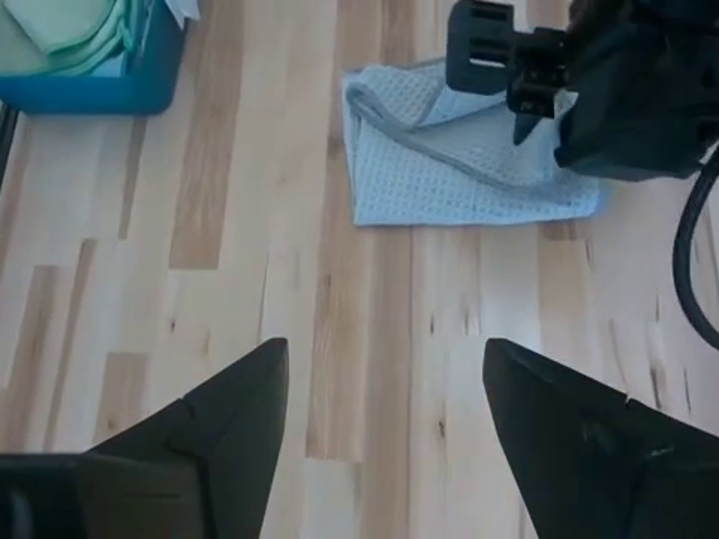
Prompt: Along the approach direction, how far must the gripper still advance to reach the blue bin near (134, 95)? Use a full sentence.
Response: Only counting the approach direction, the blue bin is forward of the fingertip plane by 0.362 m.

Prompt: Based on this wrist cam shot, is the blue bin left of where the TCP is now? True or false?
Response: True

Prompt: Tell me whether the blue bin is above or below the gripper axis in the wrist view, and how far. Use a full sentence.
Response: In the gripper frame, the vertical correction needed to align with the blue bin is 0.052 m up.

